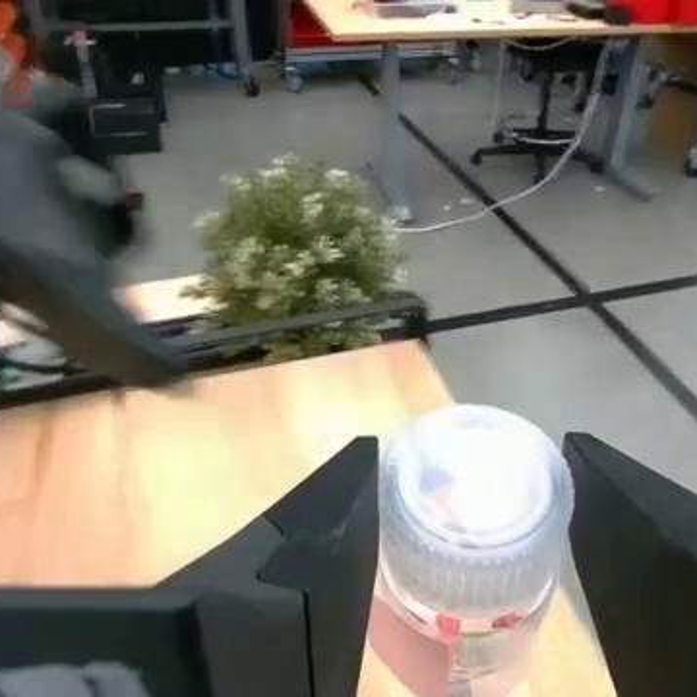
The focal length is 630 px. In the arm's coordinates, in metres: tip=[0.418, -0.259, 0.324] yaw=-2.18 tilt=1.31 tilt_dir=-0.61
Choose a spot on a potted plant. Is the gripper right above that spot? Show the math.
Potted plant: at (301, 244)
Spot straight below the gripper: (467, 458)
Error right in the picture ≈ -0.089 m
Error up in the picture ≈ 0.353 m
Picture right, in the arm's axes = (cos(yaw), sin(yaw)) = (cos(-2.18), sin(-2.18)) = (-0.572, -0.820)
Picture up, in the arm's axes = (-sin(yaw), cos(yaw)) = (0.820, -0.572)
Move = error right × picture right + error up × picture up = -0.089 × (-0.572, -0.820) + 0.353 × (0.820, -0.572) = (0.340, -0.129) m
Goal = tip + move = (0.418, -0.259) + (0.340, -0.129) = (0.758, -0.388) m
Distance to move = √(0.340² + (-0.129)²) = 0.364 m
Lined up (within 0.02 m)? 0.364 ≥ 0.02, so no
